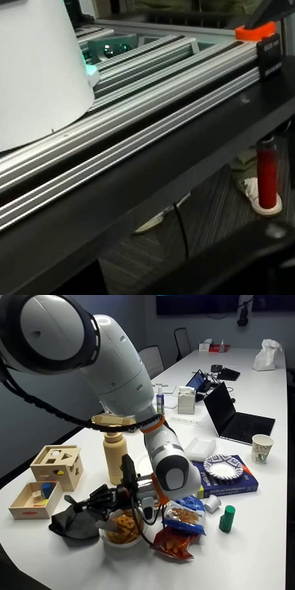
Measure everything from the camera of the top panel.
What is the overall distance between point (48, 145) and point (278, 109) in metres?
0.19

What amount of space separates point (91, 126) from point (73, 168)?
0.03m

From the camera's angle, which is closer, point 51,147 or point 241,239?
point 241,239

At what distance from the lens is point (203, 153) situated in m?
0.37

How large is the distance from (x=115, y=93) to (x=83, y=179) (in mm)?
79

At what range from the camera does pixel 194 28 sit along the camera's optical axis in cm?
56.0

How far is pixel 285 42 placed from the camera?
0.53 metres

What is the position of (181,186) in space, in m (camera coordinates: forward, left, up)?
(0.353, -0.024, -0.027)

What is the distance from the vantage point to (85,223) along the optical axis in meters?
0.32

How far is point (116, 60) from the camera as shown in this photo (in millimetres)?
494

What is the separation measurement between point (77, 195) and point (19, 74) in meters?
0.08

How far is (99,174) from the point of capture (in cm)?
37.1

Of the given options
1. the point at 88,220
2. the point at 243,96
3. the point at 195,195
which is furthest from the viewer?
the point at 195,195

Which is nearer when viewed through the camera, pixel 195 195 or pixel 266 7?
pixel 266 7

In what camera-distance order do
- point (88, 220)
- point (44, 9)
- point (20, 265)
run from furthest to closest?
point (44, 9)
point (88, 220)
point (20, 265)

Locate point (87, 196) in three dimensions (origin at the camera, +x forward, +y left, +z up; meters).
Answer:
(0.349, 0.038, -0.032)

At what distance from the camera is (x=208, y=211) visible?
1.83 m

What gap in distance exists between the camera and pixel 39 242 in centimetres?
31.0

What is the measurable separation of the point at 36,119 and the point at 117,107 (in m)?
0.06

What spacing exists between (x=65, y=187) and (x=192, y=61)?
0.561 feet

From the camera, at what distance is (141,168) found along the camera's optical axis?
369 millimetres

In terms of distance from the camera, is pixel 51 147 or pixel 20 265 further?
pixel 51 147

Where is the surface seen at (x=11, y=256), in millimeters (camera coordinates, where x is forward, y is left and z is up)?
(305, 73, -60)
